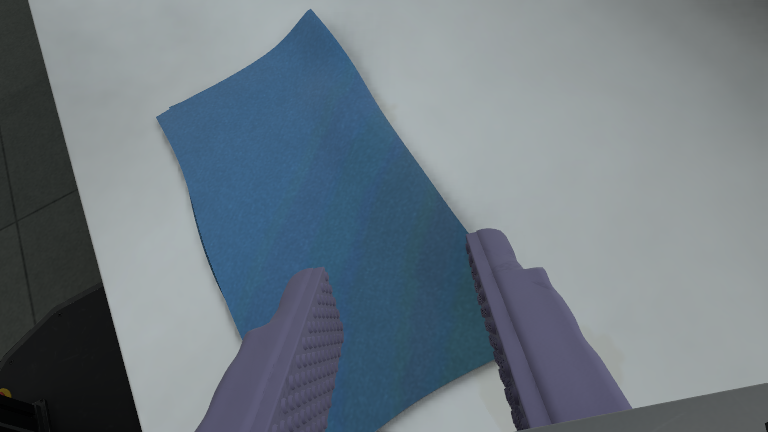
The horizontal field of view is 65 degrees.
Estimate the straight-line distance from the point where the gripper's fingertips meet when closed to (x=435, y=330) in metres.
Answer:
0.10

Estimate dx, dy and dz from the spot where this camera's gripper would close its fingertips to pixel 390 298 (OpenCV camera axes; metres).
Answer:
(-0.003, 0.019, 0.108)

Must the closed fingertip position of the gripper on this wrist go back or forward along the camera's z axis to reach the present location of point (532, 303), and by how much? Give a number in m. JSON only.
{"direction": "back", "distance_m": 0.060}

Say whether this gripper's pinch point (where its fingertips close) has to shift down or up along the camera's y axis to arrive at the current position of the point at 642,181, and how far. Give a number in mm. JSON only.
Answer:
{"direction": "up", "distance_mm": 38}

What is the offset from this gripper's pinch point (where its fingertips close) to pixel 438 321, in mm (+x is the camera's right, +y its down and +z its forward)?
(20, 28, 97)

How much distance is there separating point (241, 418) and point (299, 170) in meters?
0.24

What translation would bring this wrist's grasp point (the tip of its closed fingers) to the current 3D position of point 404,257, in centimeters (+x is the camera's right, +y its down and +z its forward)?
(0.4, -0.1, 11.6)

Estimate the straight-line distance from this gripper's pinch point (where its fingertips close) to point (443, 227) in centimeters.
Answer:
11.8

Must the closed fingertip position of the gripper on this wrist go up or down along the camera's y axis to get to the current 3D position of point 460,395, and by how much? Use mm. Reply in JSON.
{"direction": "down", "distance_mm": 58}

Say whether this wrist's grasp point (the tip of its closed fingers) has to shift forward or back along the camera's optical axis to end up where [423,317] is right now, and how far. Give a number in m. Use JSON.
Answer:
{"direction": "forward", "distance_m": 0.099}

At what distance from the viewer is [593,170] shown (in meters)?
0.31

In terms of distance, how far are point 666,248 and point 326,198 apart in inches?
6.74

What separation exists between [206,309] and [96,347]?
2.864 feet

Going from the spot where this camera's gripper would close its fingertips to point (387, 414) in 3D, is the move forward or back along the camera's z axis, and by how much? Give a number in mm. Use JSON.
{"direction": "forward", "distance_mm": 80}

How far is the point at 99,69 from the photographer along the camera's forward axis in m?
0.42

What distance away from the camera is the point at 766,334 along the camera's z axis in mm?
253

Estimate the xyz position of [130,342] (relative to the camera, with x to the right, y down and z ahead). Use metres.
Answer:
(-0.131, 0.065, 0.311)

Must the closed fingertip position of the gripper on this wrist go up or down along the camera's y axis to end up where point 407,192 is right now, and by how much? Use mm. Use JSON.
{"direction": "up", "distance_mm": 34}

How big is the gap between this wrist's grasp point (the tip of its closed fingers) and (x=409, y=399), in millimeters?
101

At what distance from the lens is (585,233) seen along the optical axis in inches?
11.46
